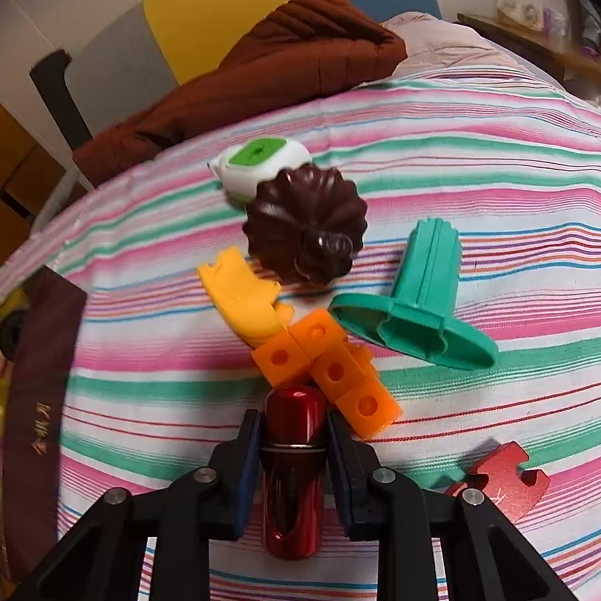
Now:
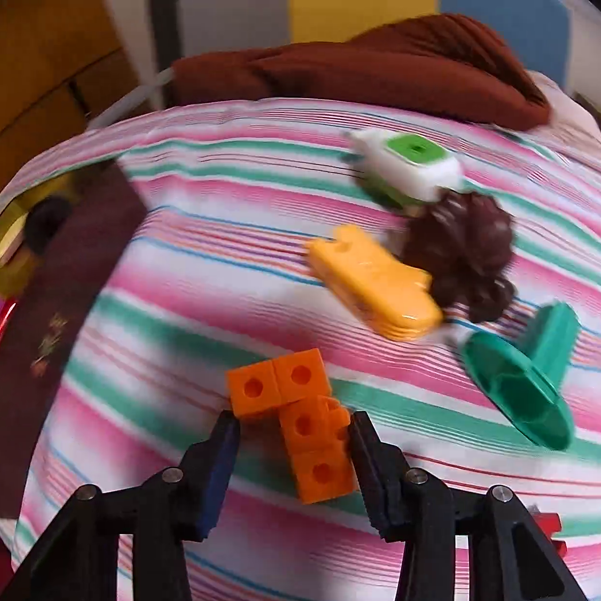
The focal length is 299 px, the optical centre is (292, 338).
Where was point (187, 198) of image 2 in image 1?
[110, 274]
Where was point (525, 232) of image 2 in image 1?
[402, 171]
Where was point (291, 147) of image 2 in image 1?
[178, 195]
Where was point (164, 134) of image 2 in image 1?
[86, 222]
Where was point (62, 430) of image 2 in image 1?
[70, 490]
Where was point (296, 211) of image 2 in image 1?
[188, 252]
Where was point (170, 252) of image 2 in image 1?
[107, 324]
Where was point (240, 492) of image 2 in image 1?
hidden
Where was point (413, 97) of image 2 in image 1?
[273, 97]
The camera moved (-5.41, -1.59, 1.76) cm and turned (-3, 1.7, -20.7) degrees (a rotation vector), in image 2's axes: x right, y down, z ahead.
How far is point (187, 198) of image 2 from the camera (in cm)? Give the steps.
In image 1: (110, 274)
Lens distortion: too large to triangulate
Estimated depth ≈ 18.9 cm
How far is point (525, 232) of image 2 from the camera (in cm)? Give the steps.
In image 1: (402, 171)
Lens distortion: too large to triangulate
Estimated depth ≈ 15.1 cm
